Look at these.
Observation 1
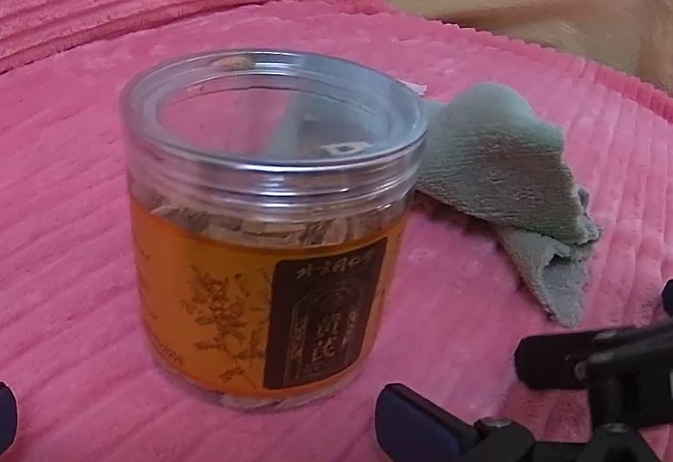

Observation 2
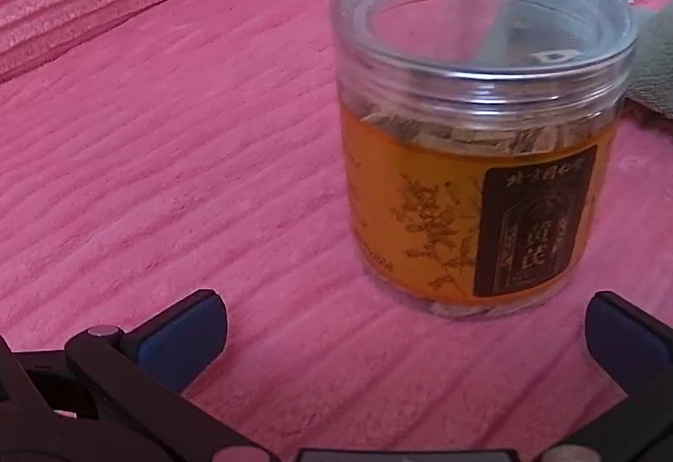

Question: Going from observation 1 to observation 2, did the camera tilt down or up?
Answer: down

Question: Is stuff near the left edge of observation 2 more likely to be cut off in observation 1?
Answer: yes

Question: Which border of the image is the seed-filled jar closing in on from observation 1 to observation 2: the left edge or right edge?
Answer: right edge

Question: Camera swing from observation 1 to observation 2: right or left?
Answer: left

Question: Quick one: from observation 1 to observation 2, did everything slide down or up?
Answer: up

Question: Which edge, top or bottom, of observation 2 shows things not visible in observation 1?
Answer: bottom

